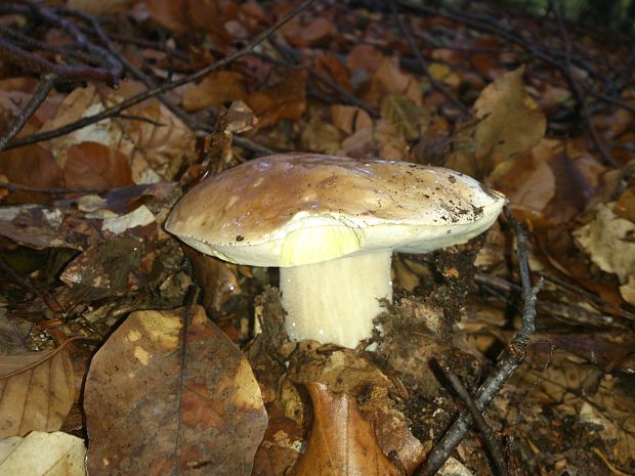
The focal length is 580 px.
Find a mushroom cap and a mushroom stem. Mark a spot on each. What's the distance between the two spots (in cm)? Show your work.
Mushroom cap: pixel (331, 209), depth ≈ 17.2 cm
Mushroom stem: pixel (336, 297), depth ≈ 21.1 cm
Gap in the image plane ≈ 3.0 cm
Depth gap = 21.1 − 17.2 = 3.9 cm
Distance = √(gap in the image plane² + depth gap²) = √(3.0² + 3.9²) = 4.9 cm
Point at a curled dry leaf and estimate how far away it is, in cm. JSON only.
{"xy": [499, 129], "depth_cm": 29.4}
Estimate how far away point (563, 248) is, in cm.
27.3
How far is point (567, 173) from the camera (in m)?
0.316
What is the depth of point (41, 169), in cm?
24.9
